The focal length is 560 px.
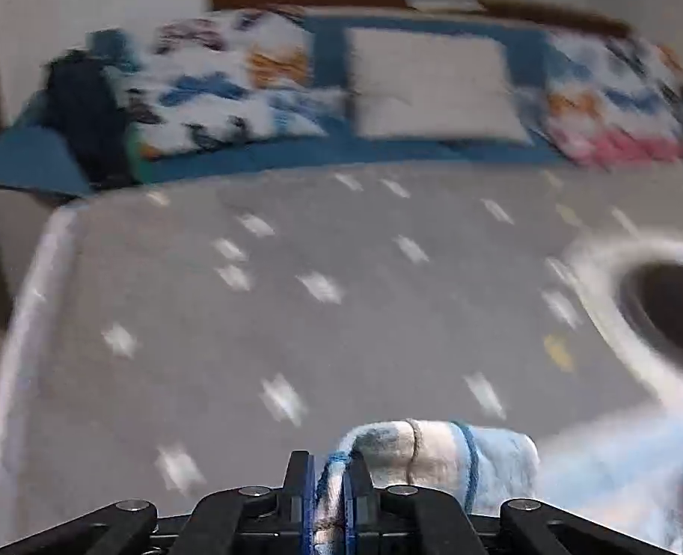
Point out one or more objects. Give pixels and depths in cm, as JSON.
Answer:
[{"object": "blue striped trousers", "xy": [591, 476], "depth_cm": 26.7}, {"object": "pillows", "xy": [433, 87], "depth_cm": 178.9}]

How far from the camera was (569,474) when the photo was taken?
0.27 meters

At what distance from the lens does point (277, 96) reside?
1676mm

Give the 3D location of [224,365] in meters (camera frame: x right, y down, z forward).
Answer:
(-0.073, 0.054, 0.342)

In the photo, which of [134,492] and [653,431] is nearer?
[134,492]

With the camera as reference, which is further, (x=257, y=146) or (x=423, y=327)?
(x=257, y=146)

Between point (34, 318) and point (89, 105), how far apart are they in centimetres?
94.4

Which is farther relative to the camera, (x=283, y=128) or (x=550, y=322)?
(x=283, y=128)

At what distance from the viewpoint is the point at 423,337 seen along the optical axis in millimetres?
373

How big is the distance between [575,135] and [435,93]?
0.54m

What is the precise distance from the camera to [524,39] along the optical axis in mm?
1951

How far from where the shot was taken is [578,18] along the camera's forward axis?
7.703 ft

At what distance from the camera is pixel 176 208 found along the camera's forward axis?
53.4cm

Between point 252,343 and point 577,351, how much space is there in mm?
225

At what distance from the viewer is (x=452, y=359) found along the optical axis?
1.166ft

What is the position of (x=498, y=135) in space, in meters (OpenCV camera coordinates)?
(0.515, -0.475, 1.759)

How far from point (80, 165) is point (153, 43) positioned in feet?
1.94

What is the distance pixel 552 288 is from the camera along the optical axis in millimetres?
436
